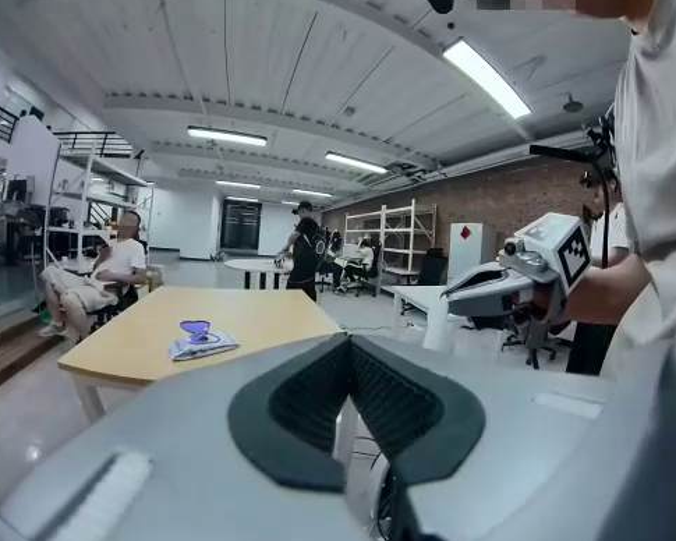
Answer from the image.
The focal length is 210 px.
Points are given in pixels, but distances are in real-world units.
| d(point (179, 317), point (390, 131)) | 3.47 meters |
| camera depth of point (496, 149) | 2.75 meters |
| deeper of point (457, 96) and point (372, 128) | point (372, 128) |
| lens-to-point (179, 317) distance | 0.87 meters |
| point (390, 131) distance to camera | 2.79 meters |
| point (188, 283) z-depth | 4.02 meters |
